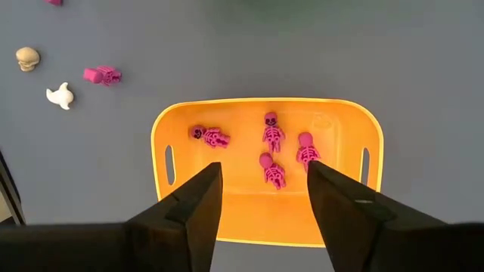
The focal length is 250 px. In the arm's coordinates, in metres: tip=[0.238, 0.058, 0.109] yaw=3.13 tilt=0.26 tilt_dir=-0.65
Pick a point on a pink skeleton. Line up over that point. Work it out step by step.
Pink skeleton: at (274, 135)
Going straight down, the gripper lands at: (277, 133)
Error right in the image ≈ -0.003 m
Error up in the image ≈ -0.002 m
Image right, in the arm's axes = (cos(yaw), sin(yaw)) = (cos(3.13), sin(3.13)) = (-1.000, 0.012)
Image up, in the arm's axes = (-sin(yaw), cos(yaw)) = (-0.012, -1.000)
Move = error right · image right + error up · image up = -0.003 · (-1.000, 0.012) + (-0.002) · (-0.012, -1.000) = (0.003, 0.002) m
New position = tip + move = (0.238, 0.058) + (0.003, 0.002) = (0.241, 0.060) m
Distance to move = √(0.003² + 0.002²) = 0.004 m
Lined up already (within 0.02 m)? 0.004 < 0.02, so yes
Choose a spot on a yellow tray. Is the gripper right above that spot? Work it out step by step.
Yellow tray: at (268, 217)
Going straight down, the gripper lands at: (277, 133)
Error right in the image ≈ -0.005 m
Error up in the image ≈ -0.068 m
Image right, in the arm's axes = (cos(yaw), sin(yaw)) = (cos(3.13), sin(3.13)) = (-1.000, 0.012)
Image up, in the arm's axes = (-sin(yaw), cos(yaw)) = (-0.012, -1.000)
Move = error right · image right + error up · image up = -0.005 · (-1.000, 0.012) + (-0.068) · (-0.012, -1.000) = (0.006, 0.068) m
New position = tip + move = (0.238, 0.058) + (0.006, 0.068) = (0.244, 0.126) m
Distance to move = √(0.006² + 0.068²) = 0.068 m
Lined up (within 0.02 m)? 0.068 ≥ 0.02, so no
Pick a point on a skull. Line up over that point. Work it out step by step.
Skull: at (27, 55)
Going straight down, the gripper lands at: (277, 133)
Error right in the image ≈ -0.235 m
Error up in the image ≈ 0.067 m
Image right, in the arm's axes = (cos(yaw), sin(yaw)) = (cos(3.13), sin(3.13)) = (-1.000, 0.012)
Image up, in the arm's axes = (-sin(yaw), cos(yaw)) = (-0.012, -1.000)
Move = error right · image right + error up · image up = -0.235 · (-1.000, 0.012) + 0.067 · (-0.012, -1.000) = (0.234, -0.070) m
New position = tip + move = (0.238, 0.058) + (0.234, -0.070) = (0.472, -0.012) m
Distance to move = √(0.234² + (-0.070)²) = 0.244 m
Lined up already (within 0.02 m)? 0.244 ≥ 0.02, so no
